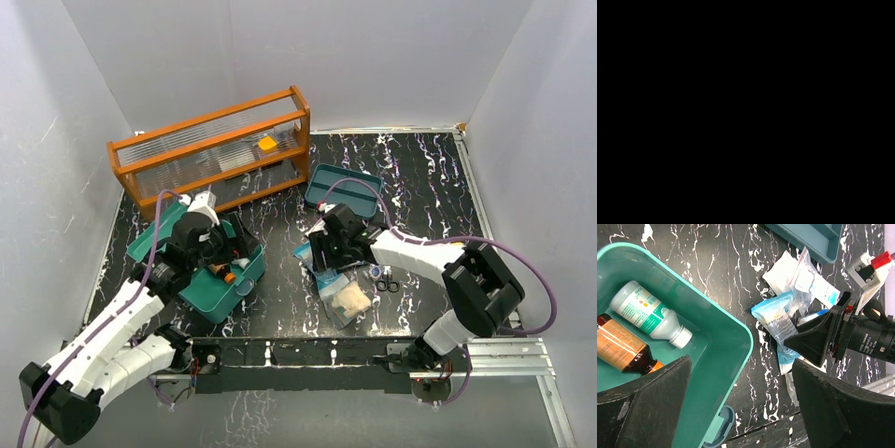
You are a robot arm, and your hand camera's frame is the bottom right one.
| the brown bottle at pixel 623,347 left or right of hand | left |
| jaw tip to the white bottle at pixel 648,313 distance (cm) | 14 |
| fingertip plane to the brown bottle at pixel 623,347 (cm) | 4 |
